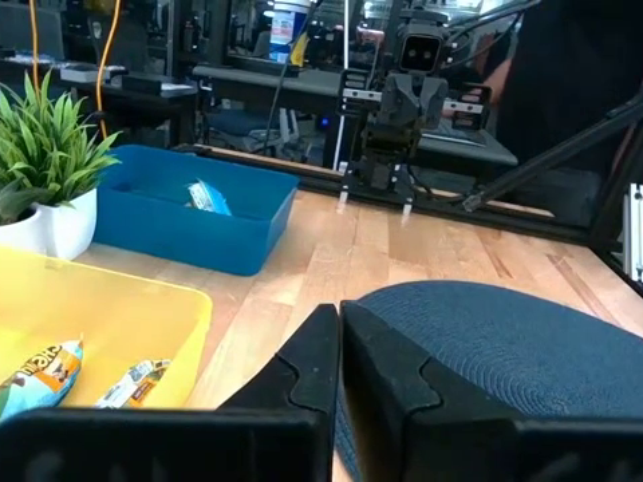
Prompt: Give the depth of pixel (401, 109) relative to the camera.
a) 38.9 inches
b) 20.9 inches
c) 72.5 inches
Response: b)

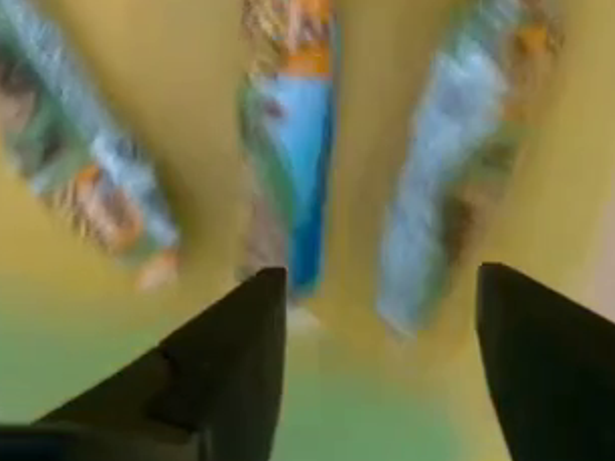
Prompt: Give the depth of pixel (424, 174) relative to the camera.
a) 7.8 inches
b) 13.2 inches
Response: a)

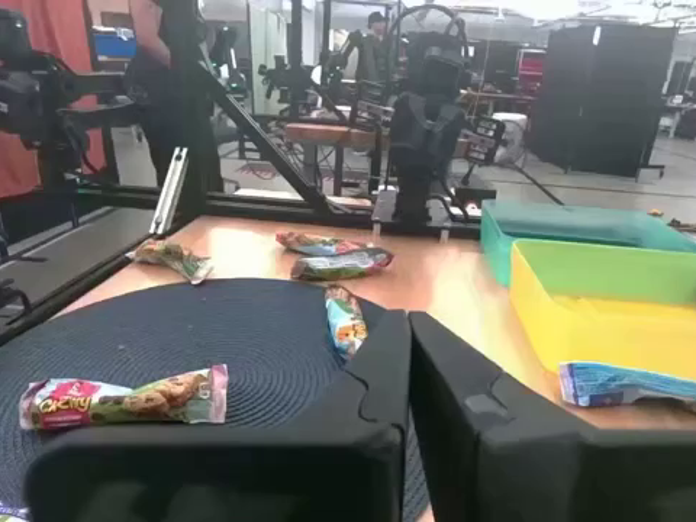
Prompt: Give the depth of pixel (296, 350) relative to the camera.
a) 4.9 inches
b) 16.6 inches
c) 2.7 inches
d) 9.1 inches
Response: b)

